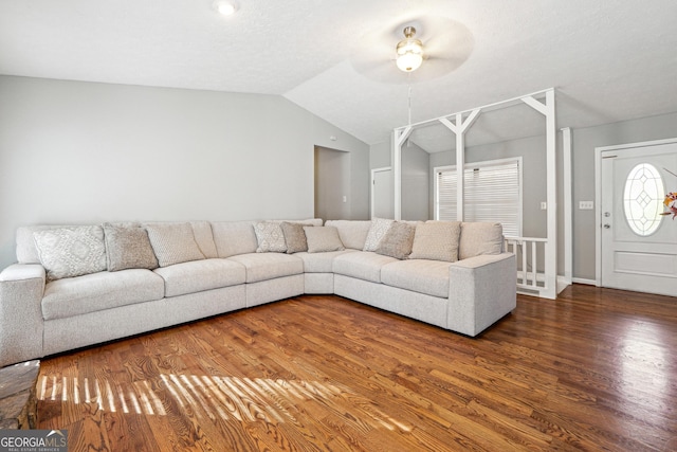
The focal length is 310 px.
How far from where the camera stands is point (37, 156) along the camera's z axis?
9.99 ft

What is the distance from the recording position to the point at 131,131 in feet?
11.6

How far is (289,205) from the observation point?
4.88 metres

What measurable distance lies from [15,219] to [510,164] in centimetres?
611

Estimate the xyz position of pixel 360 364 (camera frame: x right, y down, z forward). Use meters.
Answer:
(0.14, 0.92, 2.08)

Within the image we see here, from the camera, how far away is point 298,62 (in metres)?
3.60

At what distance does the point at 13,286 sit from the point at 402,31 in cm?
365

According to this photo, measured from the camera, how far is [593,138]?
164 inches

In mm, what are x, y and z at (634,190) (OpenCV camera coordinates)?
(3717, -452, 3924)

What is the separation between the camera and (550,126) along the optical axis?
3.49 metres

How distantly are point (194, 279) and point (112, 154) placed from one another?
182 centimetres

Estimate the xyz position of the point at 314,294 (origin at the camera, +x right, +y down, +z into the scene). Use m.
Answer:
(-0.29, 0.85, 3.85)

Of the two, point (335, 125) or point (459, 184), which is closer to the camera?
point (459, 184)

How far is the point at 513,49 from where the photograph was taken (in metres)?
3.02

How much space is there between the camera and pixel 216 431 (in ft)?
4.76

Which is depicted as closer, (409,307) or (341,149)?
(409,307)

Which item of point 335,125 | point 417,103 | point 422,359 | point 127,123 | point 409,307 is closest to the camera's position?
point 422,359

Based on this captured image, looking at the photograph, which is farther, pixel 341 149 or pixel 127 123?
pixel 341 149

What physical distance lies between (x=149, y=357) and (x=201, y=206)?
2.20 metres

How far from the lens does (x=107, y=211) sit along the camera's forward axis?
3375mm

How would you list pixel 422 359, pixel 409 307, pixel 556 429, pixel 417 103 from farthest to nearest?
pixel 417 103 > pixel 409 307 > pixel 422 359 > pixel 556 429

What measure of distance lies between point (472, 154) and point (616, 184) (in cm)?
194

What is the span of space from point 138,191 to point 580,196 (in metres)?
5.69
